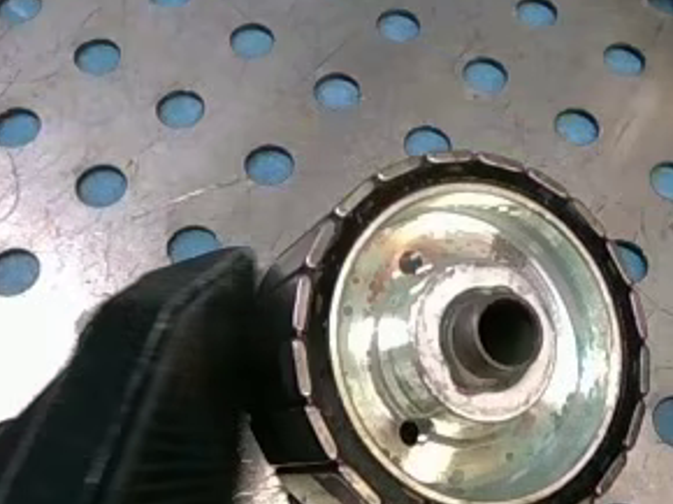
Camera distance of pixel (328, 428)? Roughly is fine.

82 mm

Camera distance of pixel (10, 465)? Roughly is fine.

71 mm

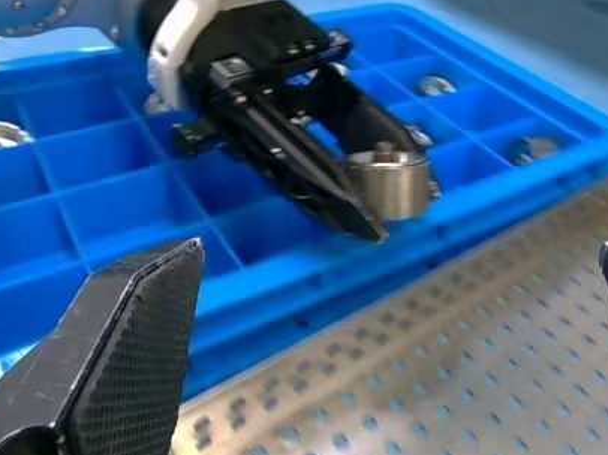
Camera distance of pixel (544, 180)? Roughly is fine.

276 mm

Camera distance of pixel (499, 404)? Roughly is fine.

245 mm

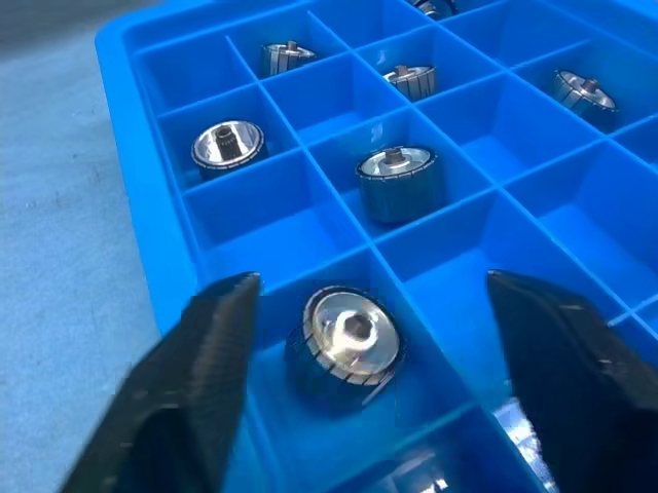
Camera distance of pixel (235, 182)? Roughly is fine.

163 mm

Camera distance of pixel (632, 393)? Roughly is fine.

57 mm

